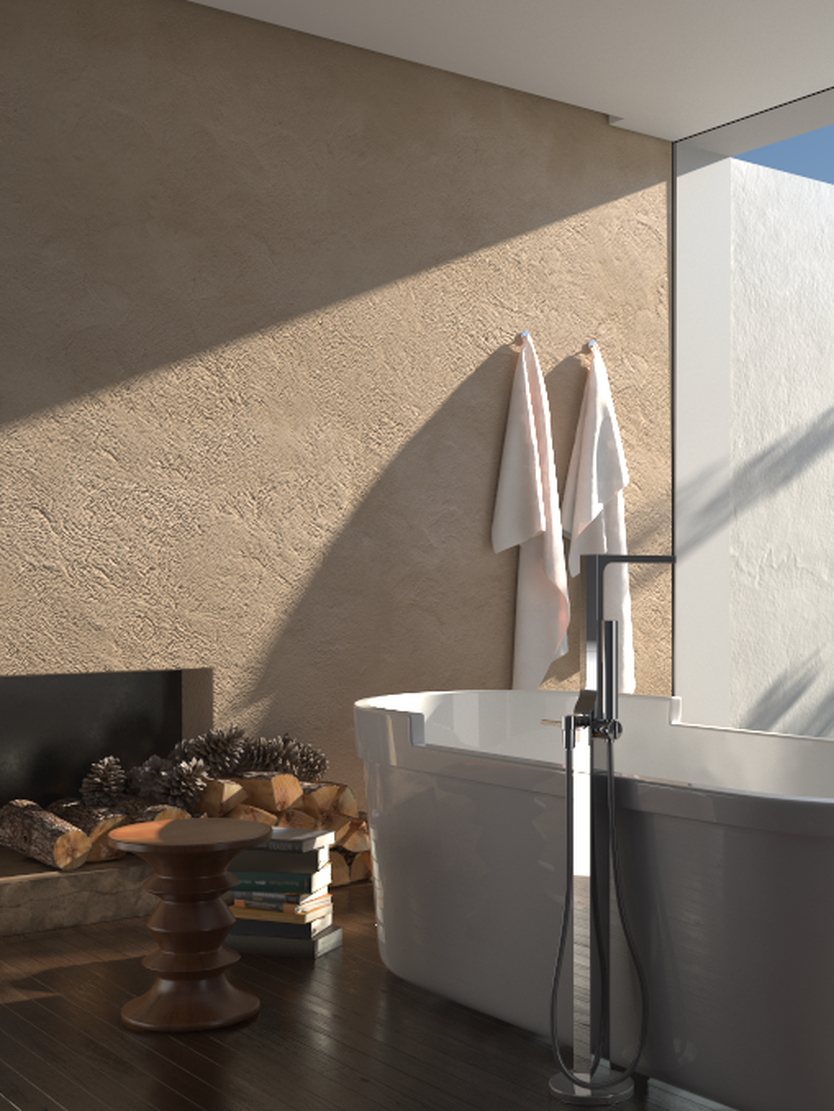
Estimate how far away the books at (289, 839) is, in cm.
409.0
